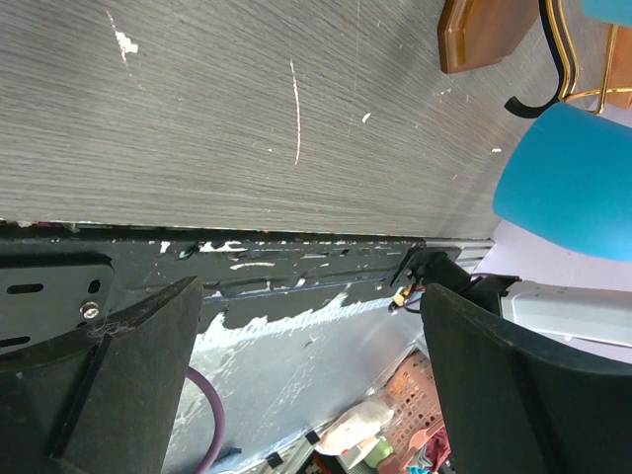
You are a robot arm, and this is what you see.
Input: Looking at this photo, what's the depth of the spot at <456, 40>? [millimeters]
Output: In this image, the depth of the spot at <456, 40> is roughly 311 mm.
Input: Which lies at the greater depth: the spot at <379, 327> or the spot at <264, 259>?
Output: Between the spot at <379, 327> and the spot at <264, 259>, the one lying at greater depth is the spot at <379, 327>.
Input: How far does the spot at <405, 142> lie from the point of view of this shot? [millimeters]
Output: The estimated depth of the spot at <405, 142> from the camera is 374 mm.
Input: depth of the spot at <26, 433>
[millimeters]
Output: The estimated depth of the spot at <26, 433> from the camera is 60 mm.
Input: If I'm looking through this camera, how far away is the spot at <568, 360>? [millimeters]
Output: The spot at <568, 360> has a depth from the camera of 73 mm.
Input: How far is the spot at <157, 300> from where the picture was taken? [millimeters]
Output: The z-distance from the camera to the spot at <157, 300> is 112 mm.
Input: How far do you reckon the spot at <264, 259> is from the spot at <405, 142>? [millimeters]
Output: The distance from the spot at <264, 259> to the spot at <405, 142> is 176 mm.
